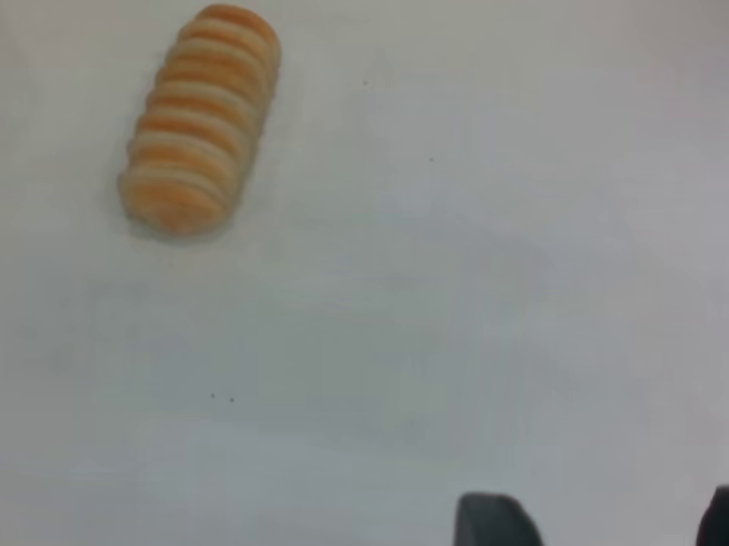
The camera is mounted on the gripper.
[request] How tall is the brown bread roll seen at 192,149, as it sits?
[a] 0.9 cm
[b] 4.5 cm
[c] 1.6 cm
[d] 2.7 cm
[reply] [b]
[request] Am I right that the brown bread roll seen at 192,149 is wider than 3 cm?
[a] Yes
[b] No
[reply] [a]
